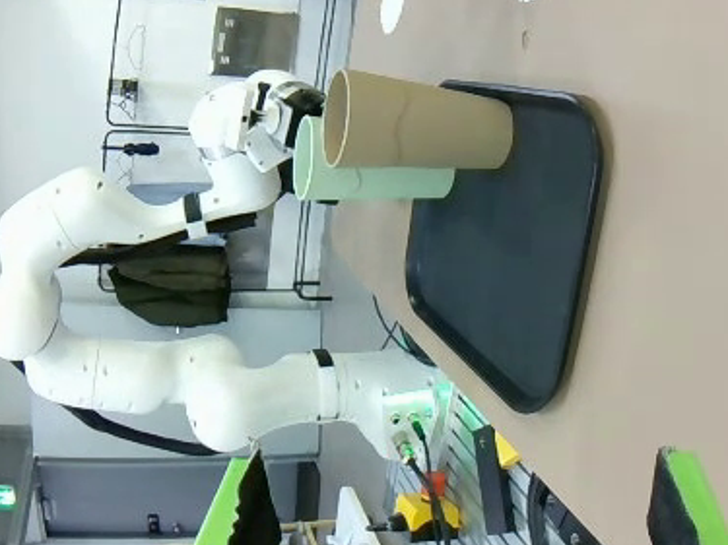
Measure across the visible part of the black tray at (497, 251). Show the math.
Actual span ≈ 26.2 cm
Opposite edges: (479, 374), (523, 90)
Span in pixels = √((523 - 479)² + (374 - 90)²) = 287 px
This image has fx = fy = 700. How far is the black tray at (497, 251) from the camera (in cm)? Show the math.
Distance from the camera = focal length × actual span / span in pixels = 700 × 26.2 / 287 = 63.9 cm
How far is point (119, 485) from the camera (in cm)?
460.3
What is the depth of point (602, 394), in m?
0.497
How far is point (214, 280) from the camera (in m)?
4.076
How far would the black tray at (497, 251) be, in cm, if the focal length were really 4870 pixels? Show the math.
Distance from the camera = focal length × actual span / span in pixels = 4870 × 26.2 / 287 = 444.6 cm
